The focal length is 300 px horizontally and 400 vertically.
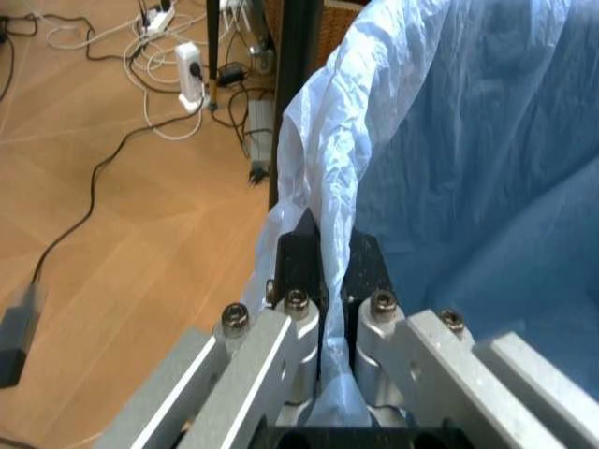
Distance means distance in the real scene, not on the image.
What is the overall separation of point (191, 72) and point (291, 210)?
1.056 meters

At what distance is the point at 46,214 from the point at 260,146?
0.617 m

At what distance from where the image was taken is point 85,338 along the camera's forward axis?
667 millimetres

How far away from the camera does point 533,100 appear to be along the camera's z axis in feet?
0.503

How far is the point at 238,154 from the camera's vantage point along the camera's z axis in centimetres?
101.5

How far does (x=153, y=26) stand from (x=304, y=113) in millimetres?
1551

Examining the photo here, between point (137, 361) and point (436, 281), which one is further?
point (137, 361)

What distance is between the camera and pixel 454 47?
0.146m

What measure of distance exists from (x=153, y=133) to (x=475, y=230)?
106.5 centimetres

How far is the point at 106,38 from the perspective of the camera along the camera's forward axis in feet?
4.365

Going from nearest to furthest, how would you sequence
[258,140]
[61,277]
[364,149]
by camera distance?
[364,149], [61,277], [258,140]

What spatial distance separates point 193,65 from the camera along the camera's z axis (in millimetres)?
1035

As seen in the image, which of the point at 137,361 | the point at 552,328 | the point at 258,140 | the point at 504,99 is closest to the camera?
the point at 504,99

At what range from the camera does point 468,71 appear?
15.3cm

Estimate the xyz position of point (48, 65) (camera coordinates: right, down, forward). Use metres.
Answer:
(-0.991, -0.476, 1.188)

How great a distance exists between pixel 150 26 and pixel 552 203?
159.8 cm

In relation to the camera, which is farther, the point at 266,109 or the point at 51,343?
the point at 266,109

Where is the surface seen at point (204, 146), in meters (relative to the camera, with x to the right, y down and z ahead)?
(-0.317, -0.202, 1.021)

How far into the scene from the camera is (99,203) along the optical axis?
85.9 cm

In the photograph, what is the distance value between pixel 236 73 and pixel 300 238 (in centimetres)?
124.9

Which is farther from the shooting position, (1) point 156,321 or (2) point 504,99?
(1) point 156,321

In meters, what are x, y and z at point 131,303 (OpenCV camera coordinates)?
(-0.398, 0.138, 0.718)

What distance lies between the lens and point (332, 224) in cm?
9.5
